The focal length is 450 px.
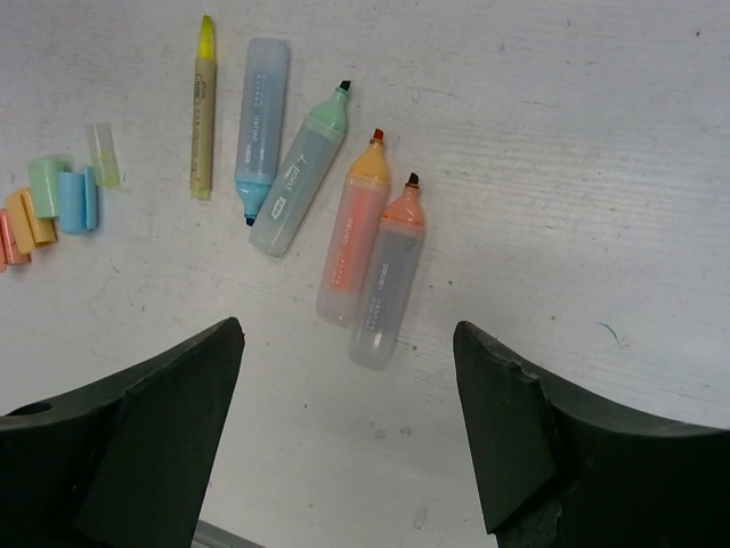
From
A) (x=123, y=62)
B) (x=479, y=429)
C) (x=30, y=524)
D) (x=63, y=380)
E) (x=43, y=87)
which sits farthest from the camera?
(x=63, y=380)

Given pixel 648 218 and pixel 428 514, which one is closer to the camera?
pixel 648 218

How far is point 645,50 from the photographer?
199mm

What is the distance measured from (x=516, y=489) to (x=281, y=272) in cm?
19.9

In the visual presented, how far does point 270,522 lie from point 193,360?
0.222 metres

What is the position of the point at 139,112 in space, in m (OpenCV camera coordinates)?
(-0.145, -0.108, 0.284)

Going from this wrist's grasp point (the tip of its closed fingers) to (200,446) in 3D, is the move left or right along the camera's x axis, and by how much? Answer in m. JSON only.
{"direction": "left", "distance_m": 0.036}

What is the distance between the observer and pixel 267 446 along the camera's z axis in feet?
0.917

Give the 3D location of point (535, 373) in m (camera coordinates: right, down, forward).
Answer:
(0.038, 0.021, 0.099)

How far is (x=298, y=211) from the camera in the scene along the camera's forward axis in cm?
24.7

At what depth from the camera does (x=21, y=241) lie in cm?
30.3

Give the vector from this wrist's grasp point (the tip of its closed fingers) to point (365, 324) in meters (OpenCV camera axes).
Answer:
(0.006, 0.007, 0.089)

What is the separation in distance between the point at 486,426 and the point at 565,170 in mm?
151

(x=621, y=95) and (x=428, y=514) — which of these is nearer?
(x=621, y=95)

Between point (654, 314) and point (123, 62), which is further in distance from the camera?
point (123, 62)

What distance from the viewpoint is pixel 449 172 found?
23.0 centimetres

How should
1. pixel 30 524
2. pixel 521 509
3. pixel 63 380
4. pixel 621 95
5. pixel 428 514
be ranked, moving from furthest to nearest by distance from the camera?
pixel 63 380
pixel 428 514
pixel 621 95
pixel 521 509
pixel 30 524

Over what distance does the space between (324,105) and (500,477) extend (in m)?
0.199

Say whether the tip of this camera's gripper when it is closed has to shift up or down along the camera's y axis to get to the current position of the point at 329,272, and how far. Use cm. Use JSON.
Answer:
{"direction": "up", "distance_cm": 2.1}

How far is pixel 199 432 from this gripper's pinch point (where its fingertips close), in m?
0.056

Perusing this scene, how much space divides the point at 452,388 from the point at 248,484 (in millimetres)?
150

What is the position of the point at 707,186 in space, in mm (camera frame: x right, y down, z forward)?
(153, -42, 197)

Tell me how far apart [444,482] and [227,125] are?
9.51 inches

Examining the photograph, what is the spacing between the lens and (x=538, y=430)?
3.07 inches

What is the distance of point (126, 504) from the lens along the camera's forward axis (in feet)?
0.259

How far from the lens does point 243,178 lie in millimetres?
251

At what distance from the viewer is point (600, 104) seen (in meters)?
0.207
